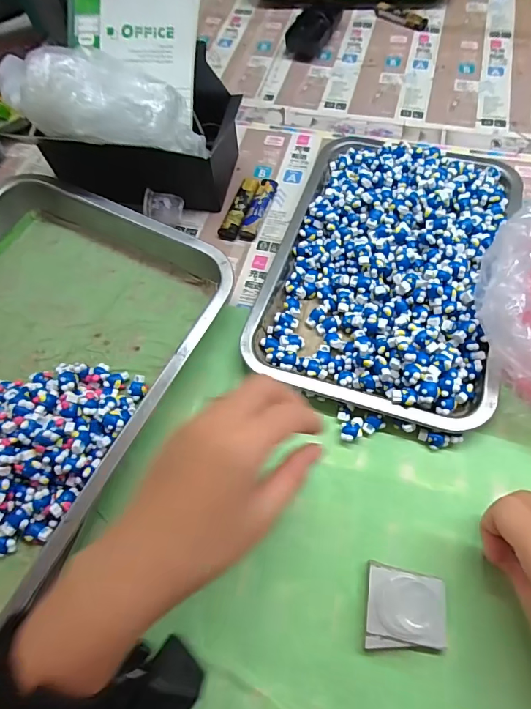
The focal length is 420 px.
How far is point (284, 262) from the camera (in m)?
0.371
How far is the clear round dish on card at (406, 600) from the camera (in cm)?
27.2
